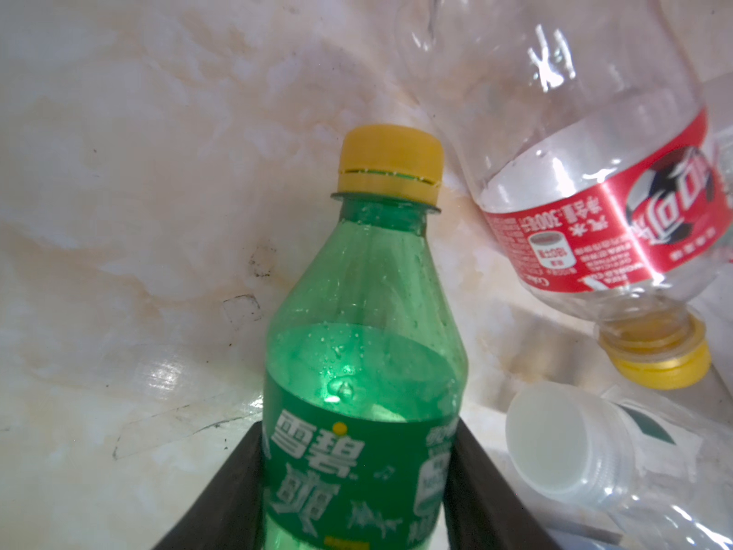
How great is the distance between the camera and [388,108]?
116 mm

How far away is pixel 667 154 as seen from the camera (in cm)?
7.8

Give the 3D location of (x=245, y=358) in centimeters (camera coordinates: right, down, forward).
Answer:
(-4.8, 3.0, 11.9)

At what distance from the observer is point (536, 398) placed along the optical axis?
5.28 inches

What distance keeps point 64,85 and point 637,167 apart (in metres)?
0.17

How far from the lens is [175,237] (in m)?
0.10

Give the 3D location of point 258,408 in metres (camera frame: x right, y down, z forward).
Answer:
(-0.044, 0.050, 0.124)

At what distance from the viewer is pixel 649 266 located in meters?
0.09

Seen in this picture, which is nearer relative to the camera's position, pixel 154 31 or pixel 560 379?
pixel 154 31

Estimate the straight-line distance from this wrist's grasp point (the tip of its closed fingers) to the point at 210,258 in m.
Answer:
0.07

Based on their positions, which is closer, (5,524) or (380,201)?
(380,201)

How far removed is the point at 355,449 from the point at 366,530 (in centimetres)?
1.8

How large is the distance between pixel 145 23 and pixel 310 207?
75 mm

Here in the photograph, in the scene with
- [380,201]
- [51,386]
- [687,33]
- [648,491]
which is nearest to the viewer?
[380,201]

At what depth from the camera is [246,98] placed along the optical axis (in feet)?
0.34

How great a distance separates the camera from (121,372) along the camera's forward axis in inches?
4.25

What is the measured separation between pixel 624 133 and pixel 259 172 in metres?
0.11

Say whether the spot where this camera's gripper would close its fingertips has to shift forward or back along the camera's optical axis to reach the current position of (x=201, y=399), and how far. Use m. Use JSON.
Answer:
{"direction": "forward", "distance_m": 0.021}

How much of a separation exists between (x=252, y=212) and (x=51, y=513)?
0.415ft

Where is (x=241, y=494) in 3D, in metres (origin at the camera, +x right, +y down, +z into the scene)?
(-0.028, 0.046, 0.069)

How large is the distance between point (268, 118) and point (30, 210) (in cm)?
8.1

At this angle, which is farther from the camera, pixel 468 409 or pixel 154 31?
pixel 468 409

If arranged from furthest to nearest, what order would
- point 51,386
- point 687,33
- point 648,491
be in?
point 687,33, point 648,491, point 51,386

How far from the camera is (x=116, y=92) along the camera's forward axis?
0.09 meters

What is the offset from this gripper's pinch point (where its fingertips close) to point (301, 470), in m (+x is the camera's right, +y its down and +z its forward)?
(-0.009, -0.005, -0.025)

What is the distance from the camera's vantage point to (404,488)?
0.239ft

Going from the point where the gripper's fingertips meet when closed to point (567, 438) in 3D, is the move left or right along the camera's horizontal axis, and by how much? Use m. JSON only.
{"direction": "right", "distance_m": 0.079}
